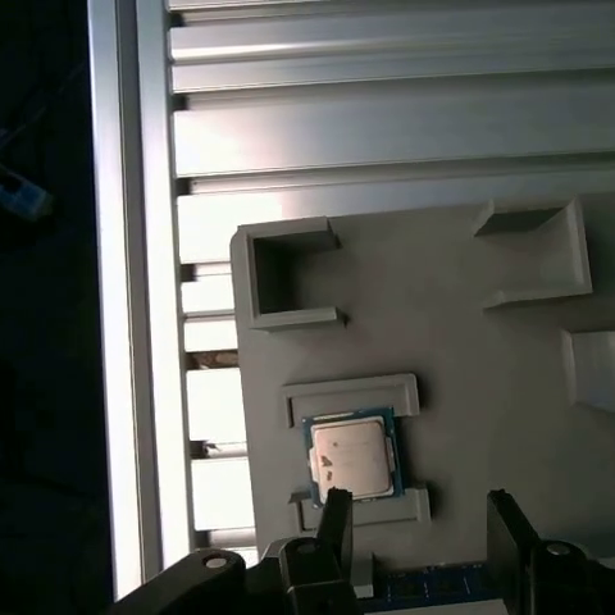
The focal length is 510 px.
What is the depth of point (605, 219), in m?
0.23
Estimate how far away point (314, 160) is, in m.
0.23
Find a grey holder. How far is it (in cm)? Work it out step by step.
Location: (265, 250)
Edges: (282, 222), (293, 328)
Size in the image = √((293 − 282)² + (328 − 222)²) = 107 px
True size ≈ 4.0 cm
Depth = focal length × true size / size in the image = 510 × 4.0 / 107 = 19.1 cm
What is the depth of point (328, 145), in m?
0.23
